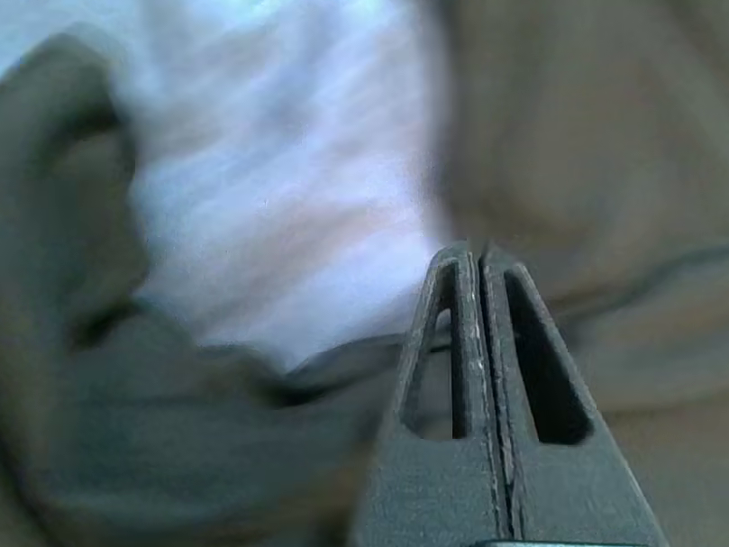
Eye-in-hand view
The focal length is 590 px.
[request] Point x=209, y=187 — depth?
[reply] 16.6 centimeters, roughly.
[request] Camera-to-point x=279, y=15 range?
[reply] I'd estimate 16.2 centimeters.
[request] Is point x=134, y=104 out past 10 centimeters from the camera?
[reply] Yes
[request] What's the spatial distance between point x=209, y=187 and point x=221, y=195?
[reply] It's about 0.4 centimeters.
[request] distance from camera to point x=203, y=223?
[reply] Roughly 16.7 centimeters from the viewpoint.
